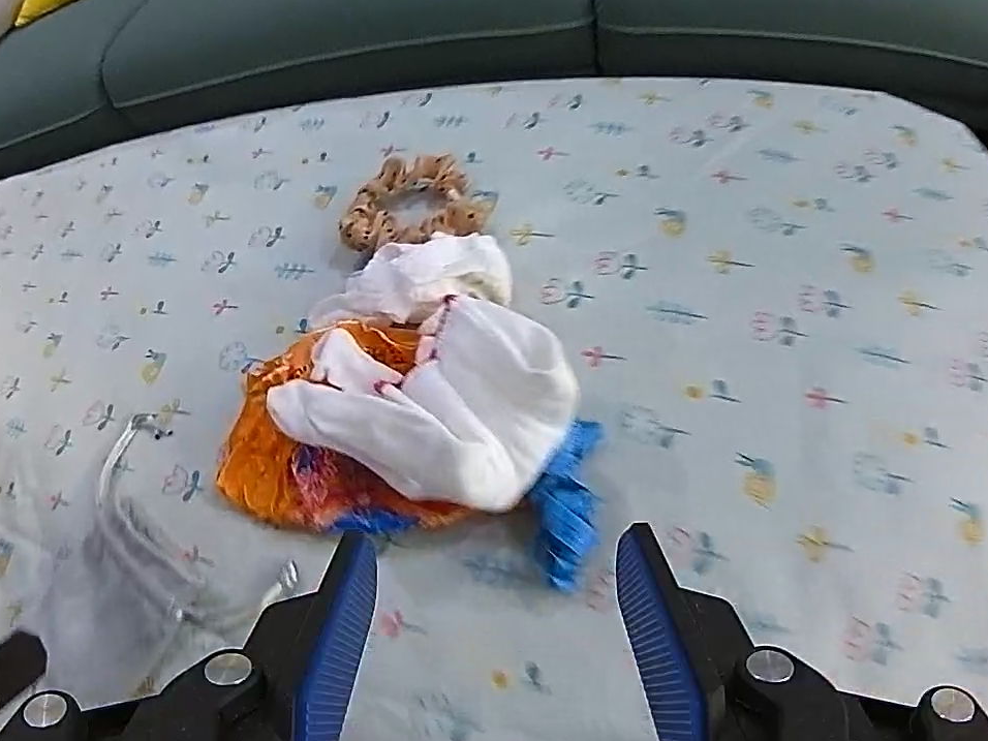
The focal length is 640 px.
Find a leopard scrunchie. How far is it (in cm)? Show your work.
Location: (409, 206)
Endpoints: (344, 211), (469, 185)
Size in pixels = sqrt((469 - 344)^2 + (211 - 185)^2) = 128 px
Actual size ≈ 6.7 cm
Distance = focal length * actual size / size in pixels = 640 * 6.7 / 128 = 33.5 cm
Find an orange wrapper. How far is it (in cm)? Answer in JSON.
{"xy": [285, 454], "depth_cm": 24.9}
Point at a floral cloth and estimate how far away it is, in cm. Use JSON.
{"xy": [854, 335], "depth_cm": 25.5}
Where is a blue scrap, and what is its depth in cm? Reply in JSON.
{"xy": [566, 511], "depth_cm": 21.9}
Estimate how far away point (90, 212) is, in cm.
38.8
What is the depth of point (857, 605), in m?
0.199
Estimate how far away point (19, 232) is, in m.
0.401
